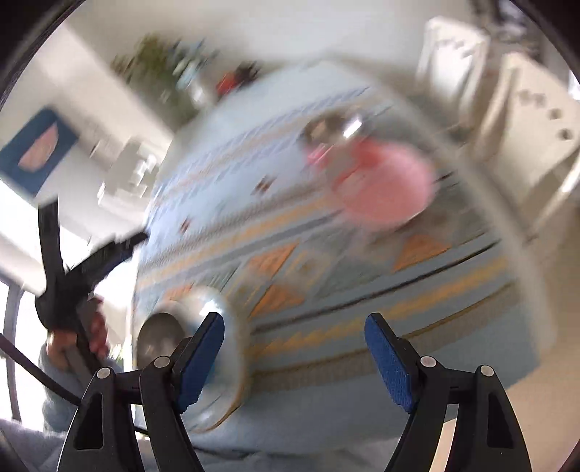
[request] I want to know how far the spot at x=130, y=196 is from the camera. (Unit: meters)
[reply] 0.605 meters, roughly.
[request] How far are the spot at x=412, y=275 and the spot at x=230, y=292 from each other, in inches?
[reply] approx 9.9 inches
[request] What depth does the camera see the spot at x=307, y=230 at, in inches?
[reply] I'd say 12.4 inches.
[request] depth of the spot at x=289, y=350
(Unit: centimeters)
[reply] Depth: 25.4 centimeters.
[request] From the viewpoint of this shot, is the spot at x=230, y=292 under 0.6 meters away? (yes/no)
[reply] Yes
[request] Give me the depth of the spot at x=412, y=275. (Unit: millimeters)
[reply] Depth: 234 millimeters.
